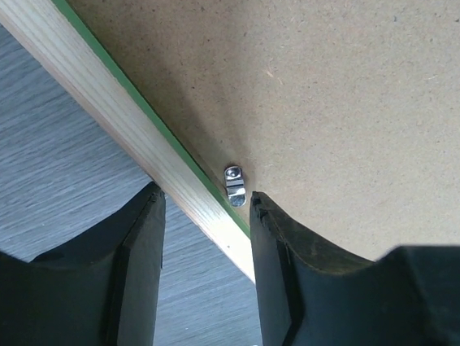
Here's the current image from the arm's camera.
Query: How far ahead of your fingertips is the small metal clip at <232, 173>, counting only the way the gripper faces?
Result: ~0.6 cm
